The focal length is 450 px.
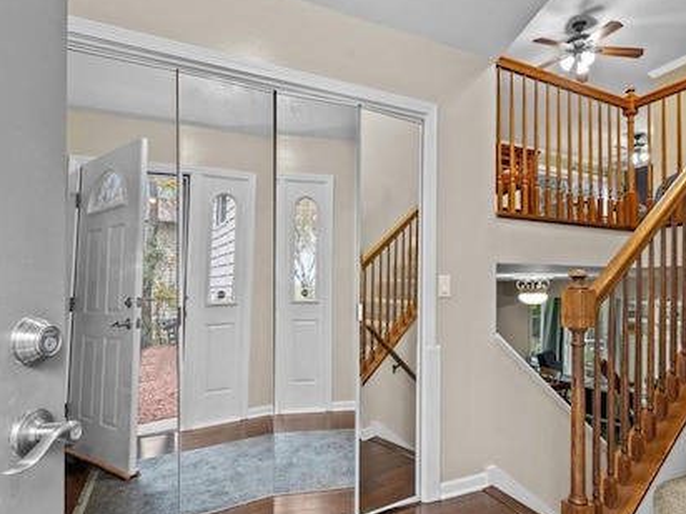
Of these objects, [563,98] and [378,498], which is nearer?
[378,498]

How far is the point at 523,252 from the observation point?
267 centimetres

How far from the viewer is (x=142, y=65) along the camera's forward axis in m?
2.00

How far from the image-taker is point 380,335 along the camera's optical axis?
234 cm

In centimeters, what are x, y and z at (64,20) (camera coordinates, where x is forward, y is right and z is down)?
(80, -43, -37)

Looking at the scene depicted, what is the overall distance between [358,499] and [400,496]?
10.1 inches

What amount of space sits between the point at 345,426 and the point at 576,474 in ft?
3.69

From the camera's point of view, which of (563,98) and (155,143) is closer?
(155,143)

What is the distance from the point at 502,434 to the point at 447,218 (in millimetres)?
1298

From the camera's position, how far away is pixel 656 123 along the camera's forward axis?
17.2 feet

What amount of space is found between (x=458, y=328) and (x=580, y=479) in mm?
1078

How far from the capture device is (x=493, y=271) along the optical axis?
8.33 feet

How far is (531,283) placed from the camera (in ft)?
15.5

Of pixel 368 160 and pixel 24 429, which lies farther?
pixel 368 160

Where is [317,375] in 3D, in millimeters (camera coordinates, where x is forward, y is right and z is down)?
(2209, -111, 590)

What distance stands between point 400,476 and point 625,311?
145cm

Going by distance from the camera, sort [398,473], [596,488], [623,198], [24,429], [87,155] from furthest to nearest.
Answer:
[623,198], [398,473], [87,155], [596,488], [24,429]

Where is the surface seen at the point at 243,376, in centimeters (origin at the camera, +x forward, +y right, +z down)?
(216, -45, 57)

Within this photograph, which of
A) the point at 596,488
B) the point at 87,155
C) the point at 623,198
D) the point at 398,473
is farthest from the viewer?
the point at 623,198

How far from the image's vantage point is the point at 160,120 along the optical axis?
6.67 feet

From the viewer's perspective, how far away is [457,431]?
7.69 feet

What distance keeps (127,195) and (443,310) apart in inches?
61.3

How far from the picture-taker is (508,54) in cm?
460
